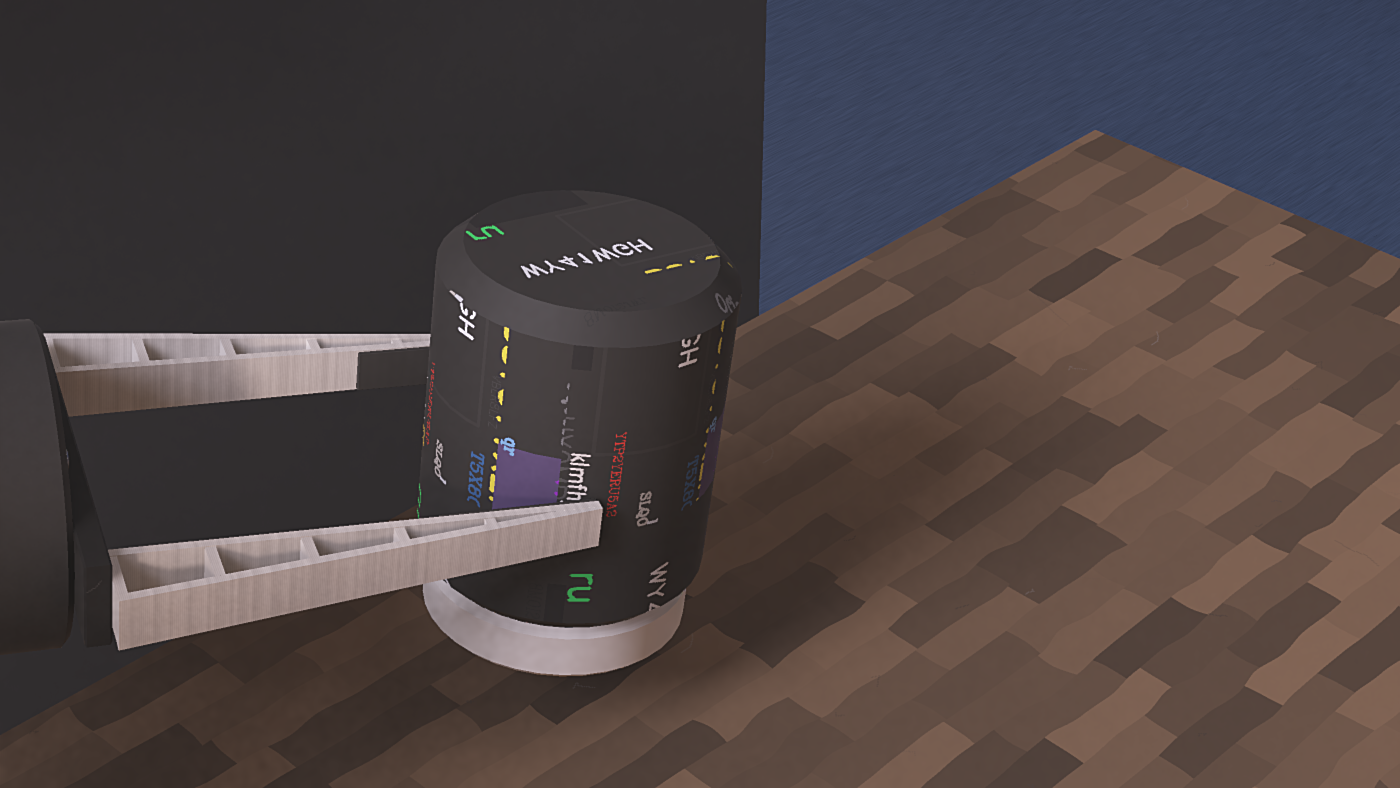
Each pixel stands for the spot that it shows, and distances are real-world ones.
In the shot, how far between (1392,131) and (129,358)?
1926 mm

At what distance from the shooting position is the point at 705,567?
68.5 cm

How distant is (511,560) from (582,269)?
70 mm

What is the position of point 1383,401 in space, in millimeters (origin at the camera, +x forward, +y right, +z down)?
(756, 214, 2)

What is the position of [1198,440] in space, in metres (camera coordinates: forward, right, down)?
(0.738, 0.153, 0.014)

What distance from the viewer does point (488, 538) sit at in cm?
55.0

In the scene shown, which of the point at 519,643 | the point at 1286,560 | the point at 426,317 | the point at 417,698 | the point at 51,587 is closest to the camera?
the point at 51,587

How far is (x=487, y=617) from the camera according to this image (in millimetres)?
594

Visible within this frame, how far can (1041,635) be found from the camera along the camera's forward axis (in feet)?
2.172

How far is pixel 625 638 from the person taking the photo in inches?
23.54

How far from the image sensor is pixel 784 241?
2.154m

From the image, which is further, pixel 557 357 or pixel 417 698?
pixel 417 698

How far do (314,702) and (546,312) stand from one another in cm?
15.0

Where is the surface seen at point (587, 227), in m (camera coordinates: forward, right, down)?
(0.583, -0.027, -0.040)

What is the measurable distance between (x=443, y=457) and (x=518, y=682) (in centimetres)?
9.1

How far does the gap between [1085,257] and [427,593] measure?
1.015 feet

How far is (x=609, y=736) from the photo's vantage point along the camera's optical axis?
627mm

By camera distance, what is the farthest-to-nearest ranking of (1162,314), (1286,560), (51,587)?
1. (1162,314)
2. (1286,560)
3. (51,587)

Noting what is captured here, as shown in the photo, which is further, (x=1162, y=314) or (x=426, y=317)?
(x=426, y=317)

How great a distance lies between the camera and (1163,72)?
2431 mm

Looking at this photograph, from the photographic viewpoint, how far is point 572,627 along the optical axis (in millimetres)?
592

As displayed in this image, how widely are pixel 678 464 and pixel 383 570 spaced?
0.255 feet

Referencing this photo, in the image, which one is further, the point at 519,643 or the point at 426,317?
the point at 426,317
